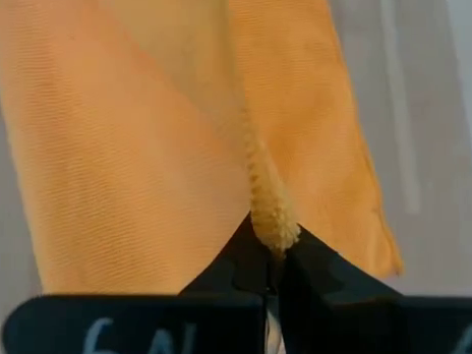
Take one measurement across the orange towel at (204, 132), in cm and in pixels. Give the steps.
Actual span ≈ 19.8 cm
Edges: (11, 148), (356, 120)
Span in the image = √((356 − 11)² + (148 − 120)²) = 346 px
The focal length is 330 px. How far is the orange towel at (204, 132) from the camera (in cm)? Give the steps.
Distance = focal length × actual span / span in the image = 330 × 19.8 / 346 = 18.9 cm
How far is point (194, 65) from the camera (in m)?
0.20
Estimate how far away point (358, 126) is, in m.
0.21
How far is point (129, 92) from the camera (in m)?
0.19
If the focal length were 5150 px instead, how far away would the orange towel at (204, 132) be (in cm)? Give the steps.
Distance = focal length × actual span / span in the image = 5150 × 19.8 / 346 = 294.7 cm
